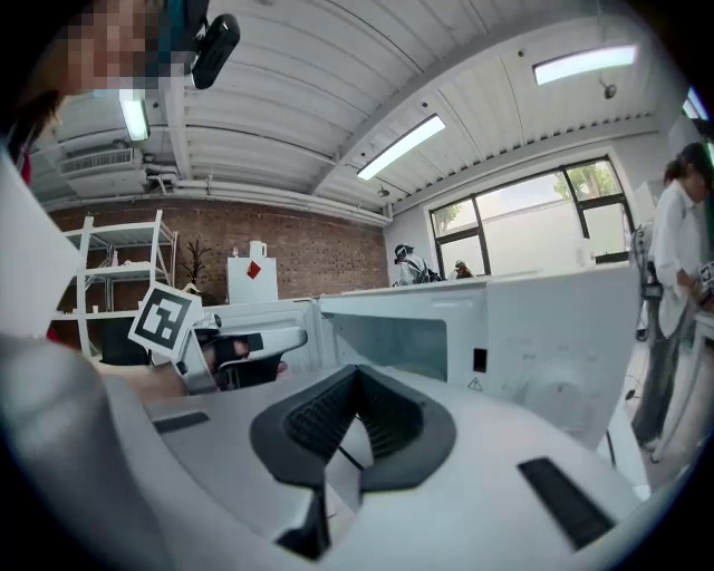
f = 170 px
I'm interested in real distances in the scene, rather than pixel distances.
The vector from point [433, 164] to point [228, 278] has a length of 2986 mm.
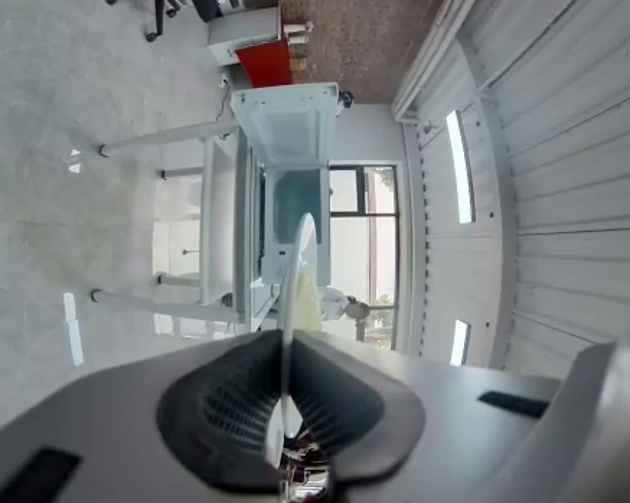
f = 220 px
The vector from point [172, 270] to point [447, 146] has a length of 3272 mm.
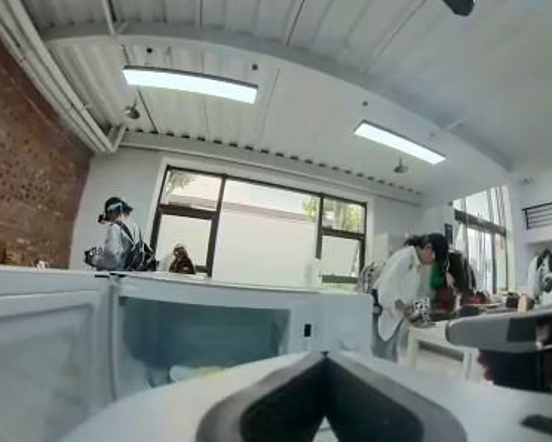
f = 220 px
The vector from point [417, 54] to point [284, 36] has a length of 1042 mm.
